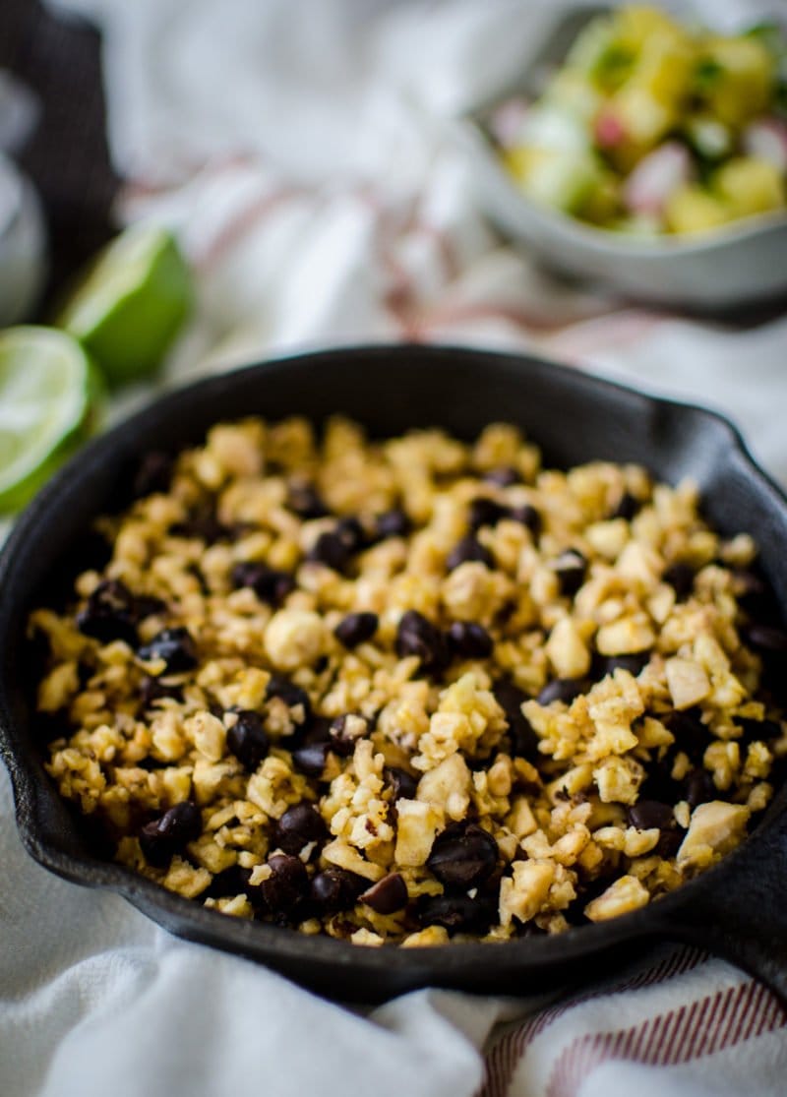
What is the maximum extent of the chopped radish piece at 656,178? A rough figure will do. about 0.02 m
Depth reading at the diced pineapple chunk at 740,79? A rough figure will do. about 0.43 m
